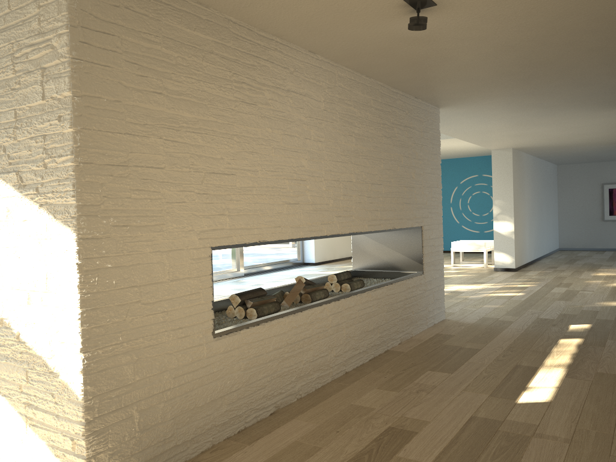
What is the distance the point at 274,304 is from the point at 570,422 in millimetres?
1650

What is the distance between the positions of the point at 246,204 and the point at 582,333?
3.11 meters

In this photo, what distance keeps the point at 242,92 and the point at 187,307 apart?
1.05 m

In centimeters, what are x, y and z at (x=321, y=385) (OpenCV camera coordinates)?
(8, 95, 313)

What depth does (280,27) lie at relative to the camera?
267cm

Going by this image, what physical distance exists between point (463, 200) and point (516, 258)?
3.94 meters

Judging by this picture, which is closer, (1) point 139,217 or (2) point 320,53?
(1) point 139,217

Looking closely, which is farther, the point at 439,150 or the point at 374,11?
the point at 439,150

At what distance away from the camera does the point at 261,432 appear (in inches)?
98.2

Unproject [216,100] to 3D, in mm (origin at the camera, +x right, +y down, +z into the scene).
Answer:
(-414, -563, 2422)

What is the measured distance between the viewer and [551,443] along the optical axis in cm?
228

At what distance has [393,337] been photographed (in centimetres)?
398

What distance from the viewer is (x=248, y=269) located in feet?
30.1

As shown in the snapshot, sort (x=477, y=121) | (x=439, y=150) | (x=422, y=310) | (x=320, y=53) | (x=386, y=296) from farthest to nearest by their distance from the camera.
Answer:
1. (x=477, y=121)
2. (x=439, y=150)
3. (x=422, y=310)
4. (x=386, y=296)
5. (x=320, y=53)

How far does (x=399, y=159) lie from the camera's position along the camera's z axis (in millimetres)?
4147

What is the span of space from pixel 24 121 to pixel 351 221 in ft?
6.62

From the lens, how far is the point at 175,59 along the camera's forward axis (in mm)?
2227

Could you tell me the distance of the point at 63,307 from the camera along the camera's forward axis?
1879 mm

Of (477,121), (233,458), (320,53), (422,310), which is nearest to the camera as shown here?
(233,458)

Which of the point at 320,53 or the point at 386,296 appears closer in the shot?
the point at 320,53

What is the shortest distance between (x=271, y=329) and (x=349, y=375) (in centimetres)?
85

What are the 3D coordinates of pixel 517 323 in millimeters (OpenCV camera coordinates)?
(1831, 869, 4673)

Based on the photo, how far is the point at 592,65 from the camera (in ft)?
11.8
